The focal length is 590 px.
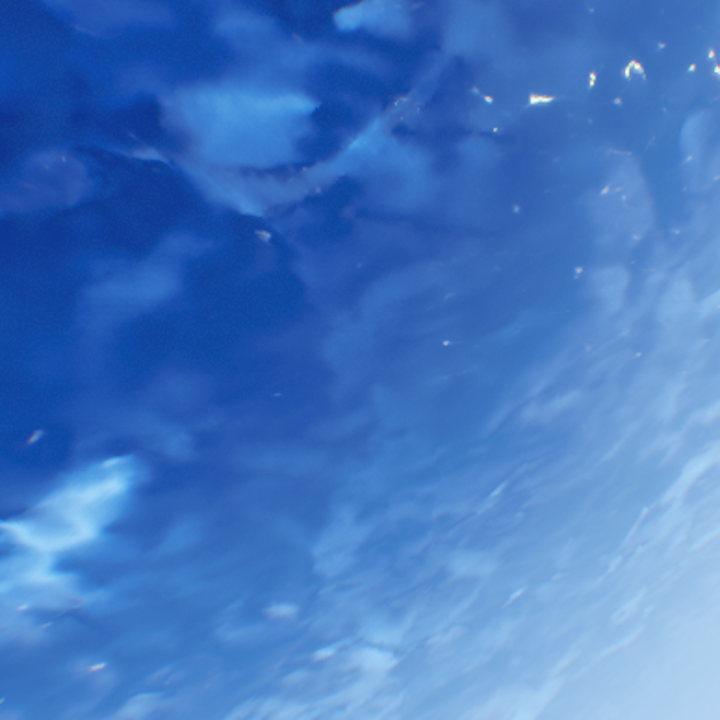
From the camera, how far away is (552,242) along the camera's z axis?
10083 mm

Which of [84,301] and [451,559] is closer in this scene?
[84,301]

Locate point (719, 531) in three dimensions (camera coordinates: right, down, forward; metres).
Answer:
(16.83, 7.99, 26.25)

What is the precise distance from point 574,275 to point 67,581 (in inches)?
389

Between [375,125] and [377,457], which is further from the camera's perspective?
[377,457]

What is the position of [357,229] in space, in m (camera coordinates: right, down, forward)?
(0.01, -1.84, 8.26)

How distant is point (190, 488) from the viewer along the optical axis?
9867 millimetres

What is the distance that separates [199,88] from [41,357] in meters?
3.65

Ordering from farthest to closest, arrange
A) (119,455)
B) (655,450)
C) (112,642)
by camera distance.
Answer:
(655,450) > (112,642) > (119,455)

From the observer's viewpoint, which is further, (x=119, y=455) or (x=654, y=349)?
(x=654, y=349)

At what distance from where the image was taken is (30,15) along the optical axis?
218 inches

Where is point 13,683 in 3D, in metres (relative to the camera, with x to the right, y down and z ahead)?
(-5.46, 5.18, 10.76)

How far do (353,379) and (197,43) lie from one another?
5454 mm

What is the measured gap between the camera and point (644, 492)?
19.0 meters

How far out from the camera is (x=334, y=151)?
293 inches

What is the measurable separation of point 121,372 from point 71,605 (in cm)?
452

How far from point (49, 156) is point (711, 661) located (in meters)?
59.7

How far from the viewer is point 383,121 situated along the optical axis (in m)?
7.46

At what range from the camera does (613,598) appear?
79.1 feet

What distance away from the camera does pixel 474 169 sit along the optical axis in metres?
8.47

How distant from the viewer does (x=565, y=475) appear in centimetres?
1561

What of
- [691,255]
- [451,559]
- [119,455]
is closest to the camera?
[119,455]

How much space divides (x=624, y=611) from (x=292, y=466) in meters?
22.4
